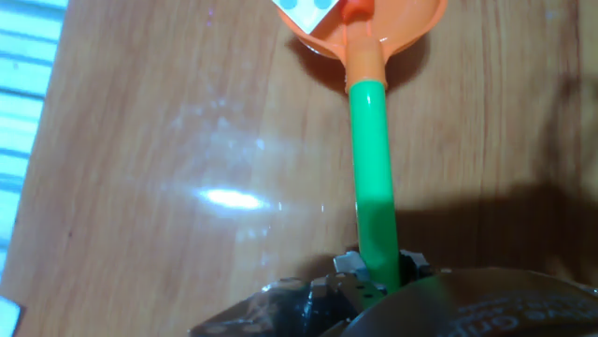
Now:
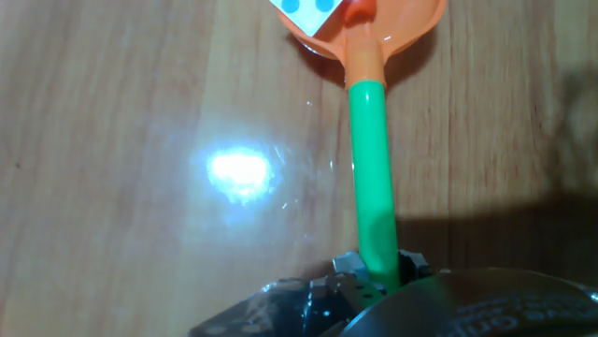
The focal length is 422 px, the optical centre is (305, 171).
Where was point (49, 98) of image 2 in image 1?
[104, 173]
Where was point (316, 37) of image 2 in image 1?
moved
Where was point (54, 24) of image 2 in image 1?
[112, 101]
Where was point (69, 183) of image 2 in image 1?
[119, 255]
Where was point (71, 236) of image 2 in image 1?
[118, 307]
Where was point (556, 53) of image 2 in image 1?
[580, 160]
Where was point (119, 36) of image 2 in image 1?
[174, 116]
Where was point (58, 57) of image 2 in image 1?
[114, 133]
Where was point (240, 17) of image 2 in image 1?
[289, 106]
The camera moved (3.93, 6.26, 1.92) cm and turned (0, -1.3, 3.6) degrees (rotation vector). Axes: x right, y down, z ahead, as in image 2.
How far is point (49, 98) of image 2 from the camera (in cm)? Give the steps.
In image 1: (104, 173)
Lens distortion: small
Without the rotation = (104, 173) rotated by (0, 1.3, -3.6) degrees = (116, 185)
Parallax in y = 185 - 98 = 87 px
Pixels from centre = 185 - 171 = 14 px
Depth = (focal length × move down - pixels from centre × move ahead) / parallax = (422 × 6.26 - 14 × 1.92) / 87 = (2641.72 - 26.88) / 87 = 2614.84 / 87 = 30.1 cm
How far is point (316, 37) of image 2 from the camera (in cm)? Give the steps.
In image 1: it moved, so can't triangulate
Estimated depth ≈ 23.3 cm
